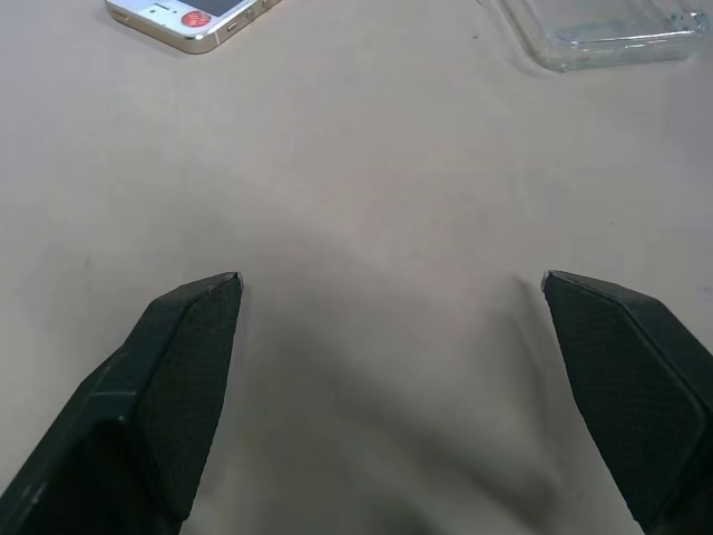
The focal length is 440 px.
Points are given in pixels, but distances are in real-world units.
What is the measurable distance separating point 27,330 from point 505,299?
11.5 centimetres

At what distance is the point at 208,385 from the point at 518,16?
7.00 inches

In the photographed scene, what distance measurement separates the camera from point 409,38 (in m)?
0.168

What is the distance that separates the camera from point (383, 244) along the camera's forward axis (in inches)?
4.60

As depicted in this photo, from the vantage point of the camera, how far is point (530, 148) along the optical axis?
0.441ft

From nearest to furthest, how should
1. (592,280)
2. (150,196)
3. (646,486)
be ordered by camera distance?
(646,486), (592,280), (150,196)

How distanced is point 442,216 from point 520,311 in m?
0.033

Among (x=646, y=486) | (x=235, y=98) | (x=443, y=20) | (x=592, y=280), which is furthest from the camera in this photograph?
(x=443, y=20)

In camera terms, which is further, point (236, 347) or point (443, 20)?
point (443, 20)

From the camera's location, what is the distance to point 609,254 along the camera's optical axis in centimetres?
11.3

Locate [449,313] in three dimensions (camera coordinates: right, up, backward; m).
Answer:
(0.022, -0.011, -0.107)

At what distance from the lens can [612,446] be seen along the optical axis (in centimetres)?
7.3

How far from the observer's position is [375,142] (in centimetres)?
13.7

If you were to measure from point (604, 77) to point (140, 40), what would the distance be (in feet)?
0.567

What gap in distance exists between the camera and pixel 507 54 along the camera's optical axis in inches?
6.36

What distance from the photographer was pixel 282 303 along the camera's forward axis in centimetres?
10.8

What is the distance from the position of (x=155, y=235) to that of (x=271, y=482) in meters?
0.071

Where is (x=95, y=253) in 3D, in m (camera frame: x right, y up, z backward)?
(-0.069, 0.004, -0.115)

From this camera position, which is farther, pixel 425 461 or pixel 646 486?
pixel 425 461

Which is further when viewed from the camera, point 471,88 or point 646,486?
point 471,88

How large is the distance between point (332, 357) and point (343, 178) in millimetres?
54

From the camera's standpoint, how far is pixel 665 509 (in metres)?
0.062

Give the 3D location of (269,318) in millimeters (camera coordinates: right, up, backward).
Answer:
(-21, -12, -106)
